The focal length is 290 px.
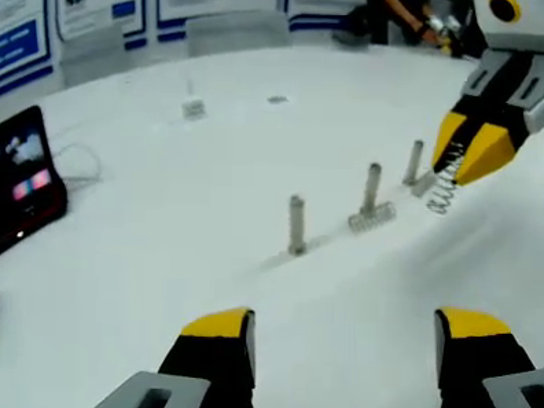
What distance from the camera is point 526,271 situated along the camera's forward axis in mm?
203

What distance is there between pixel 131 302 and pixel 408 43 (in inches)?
67.63

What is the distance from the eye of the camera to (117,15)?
4.880ft

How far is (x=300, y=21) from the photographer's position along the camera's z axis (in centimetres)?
209.0

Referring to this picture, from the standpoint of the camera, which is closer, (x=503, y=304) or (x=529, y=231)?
(x=503, y=304)

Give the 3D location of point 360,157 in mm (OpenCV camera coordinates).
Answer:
(120, -63, 379)

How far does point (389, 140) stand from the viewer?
41.3 centimetres

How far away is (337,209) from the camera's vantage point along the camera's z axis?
0.985 feet

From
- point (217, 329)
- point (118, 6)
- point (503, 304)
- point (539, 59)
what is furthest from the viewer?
point (118, 6)

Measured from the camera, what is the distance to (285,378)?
0.172 meters

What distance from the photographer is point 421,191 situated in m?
0.309

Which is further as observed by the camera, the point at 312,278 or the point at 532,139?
the point at 532,139

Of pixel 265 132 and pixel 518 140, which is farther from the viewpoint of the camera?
pixel 265 132

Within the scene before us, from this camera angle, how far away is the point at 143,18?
1590 millimetres

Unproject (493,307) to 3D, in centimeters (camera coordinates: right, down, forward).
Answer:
(18.2, 9.6, 18.5)

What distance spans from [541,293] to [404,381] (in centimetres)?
17.0

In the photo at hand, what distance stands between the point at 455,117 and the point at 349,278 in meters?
0.154

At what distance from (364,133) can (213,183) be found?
249 millimetres

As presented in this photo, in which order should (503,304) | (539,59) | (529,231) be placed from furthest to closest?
1. (529,231)
2. (503,304)
3. (539,59)

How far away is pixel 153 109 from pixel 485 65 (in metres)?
0.570

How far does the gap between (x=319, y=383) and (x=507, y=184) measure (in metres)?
0.369

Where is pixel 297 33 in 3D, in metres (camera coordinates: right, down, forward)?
(0.154, -1.426, 2.157)

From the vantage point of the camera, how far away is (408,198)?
0.307 m
